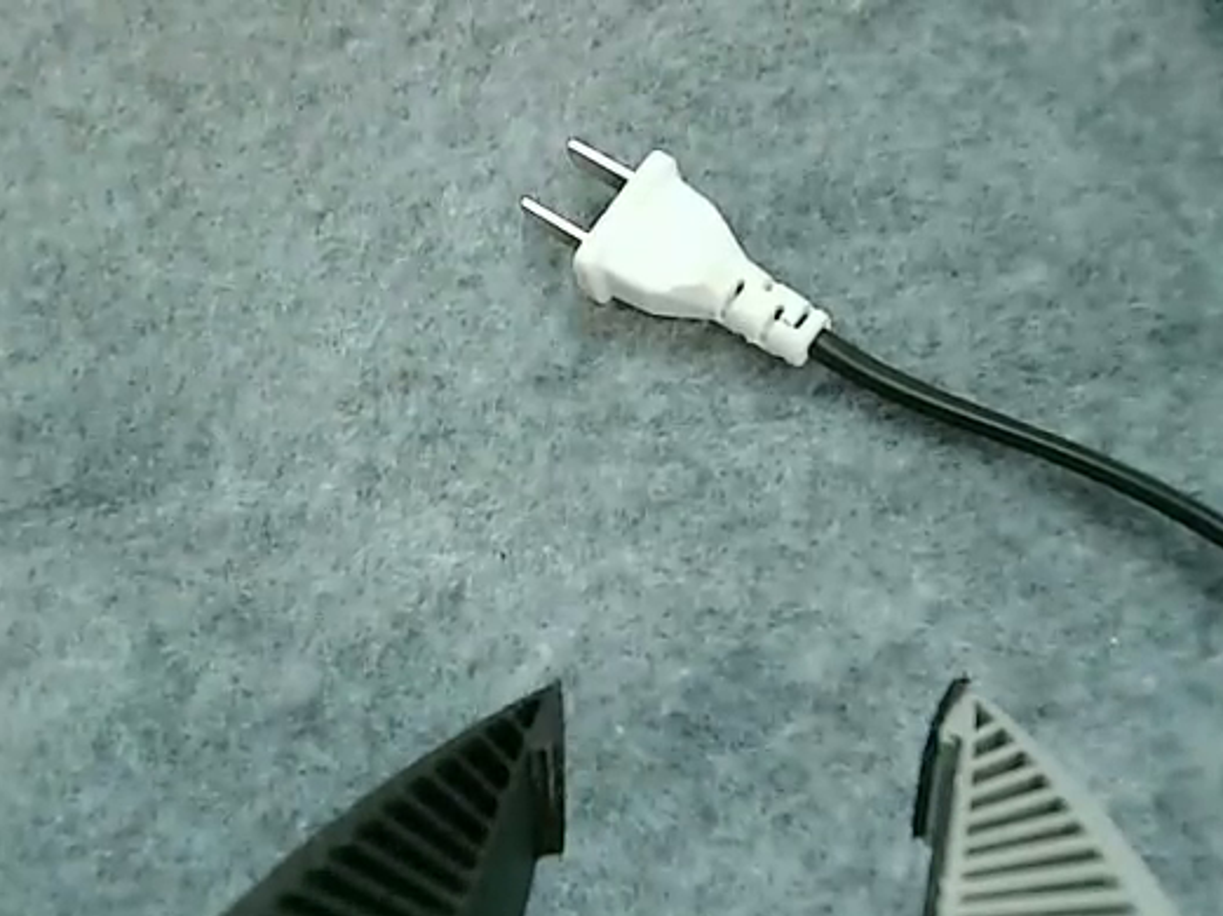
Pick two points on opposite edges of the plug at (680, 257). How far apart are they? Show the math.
True size ≈ 1.9 cm
Edges: (632, 306), (722, 217)
Apparent size = sqrt((722 - 632)^2 + (306 - 217)^2) = 127 px
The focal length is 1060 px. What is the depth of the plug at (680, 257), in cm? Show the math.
Distance = focal length * true size / apparent size = 1060 * 1.9 / 127 = 15.9 cm
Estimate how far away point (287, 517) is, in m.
0.18
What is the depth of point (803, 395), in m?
0.16
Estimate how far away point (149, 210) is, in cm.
19.9
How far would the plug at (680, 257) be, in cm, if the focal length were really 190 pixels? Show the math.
Distance = focal length * true size / apparent size = 190 * 1.9 / 127 = 2.8 cm
